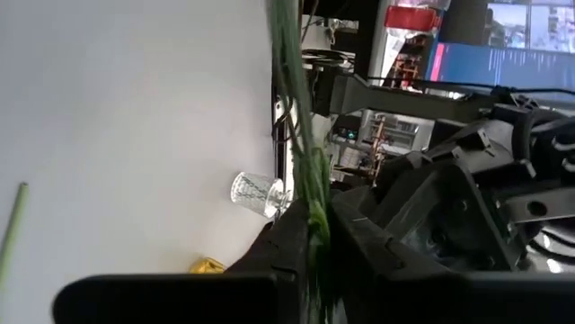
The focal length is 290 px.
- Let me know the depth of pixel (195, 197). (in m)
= 0.429
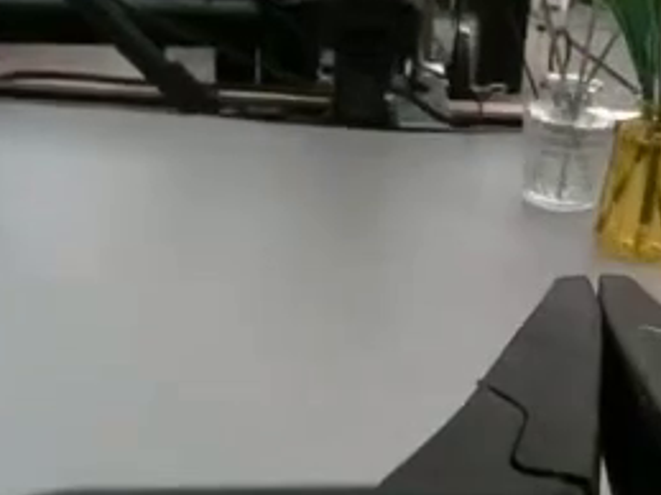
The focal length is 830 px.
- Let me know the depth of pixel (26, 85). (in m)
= 0.802
